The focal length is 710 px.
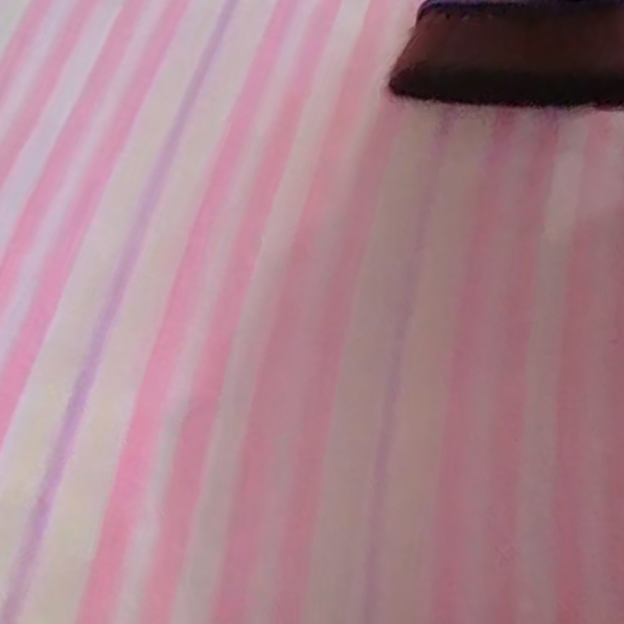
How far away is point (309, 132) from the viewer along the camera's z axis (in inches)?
21.53

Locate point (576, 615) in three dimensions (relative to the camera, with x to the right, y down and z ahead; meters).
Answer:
(0.149, 0.170, 0.383)

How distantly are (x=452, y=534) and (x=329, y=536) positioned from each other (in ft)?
0.241

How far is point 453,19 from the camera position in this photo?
0.558 m

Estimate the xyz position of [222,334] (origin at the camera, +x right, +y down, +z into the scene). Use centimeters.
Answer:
(-5.9, 1.6, 47.9)

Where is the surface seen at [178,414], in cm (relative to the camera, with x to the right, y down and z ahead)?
(-8.3, 6.5, 44.7)

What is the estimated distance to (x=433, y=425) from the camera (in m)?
0.441

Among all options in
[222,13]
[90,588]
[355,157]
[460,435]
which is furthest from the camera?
[222,13]

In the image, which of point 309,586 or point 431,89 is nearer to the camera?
point 309,586

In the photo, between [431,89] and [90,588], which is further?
[431,89]

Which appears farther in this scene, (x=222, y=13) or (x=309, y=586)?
(x=222, y=13)

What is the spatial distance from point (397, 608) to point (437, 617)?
0.075ft

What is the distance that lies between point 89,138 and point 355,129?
0.665 ft

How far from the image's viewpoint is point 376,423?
443 millimetres

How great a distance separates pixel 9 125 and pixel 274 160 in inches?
8.10

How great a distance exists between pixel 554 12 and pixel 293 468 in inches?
15.80

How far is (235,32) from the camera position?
1.918ft

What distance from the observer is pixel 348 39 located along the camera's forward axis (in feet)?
1.937

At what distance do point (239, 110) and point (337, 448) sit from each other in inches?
10.94

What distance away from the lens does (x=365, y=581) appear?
1.332 feet

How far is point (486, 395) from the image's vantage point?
0.444 meters

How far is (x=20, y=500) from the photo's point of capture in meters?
0.426

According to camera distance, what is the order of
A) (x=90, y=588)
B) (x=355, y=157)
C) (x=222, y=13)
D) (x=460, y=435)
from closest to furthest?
1. (x=90, y=588)
2. (x=460, y=435)
3. (x=355, y=157)
4. (x=222, y=13)
